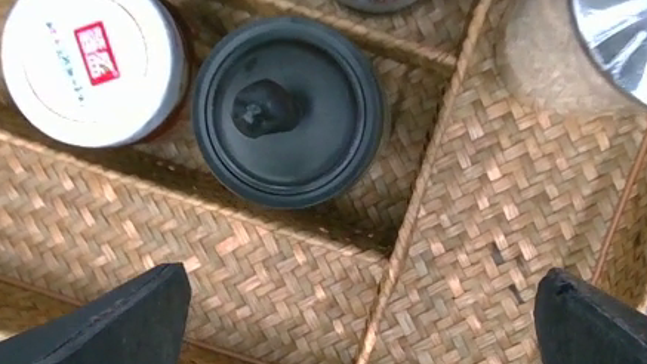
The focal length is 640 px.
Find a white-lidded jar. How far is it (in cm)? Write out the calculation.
Location: (95, 46)
Endpoints: (2, 57), (188, 57)
Span in the image = 188 - 2 = 186 px
Actual span: about 6.4 cm
Depth = focal length * actual span / span in the image = 640 * 6.4 / 186 = 22.0 cm
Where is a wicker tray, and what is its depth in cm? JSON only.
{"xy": [364, 346], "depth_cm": 26.2}
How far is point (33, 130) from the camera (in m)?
0.28
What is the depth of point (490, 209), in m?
0.31
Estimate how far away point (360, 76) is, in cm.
20.2
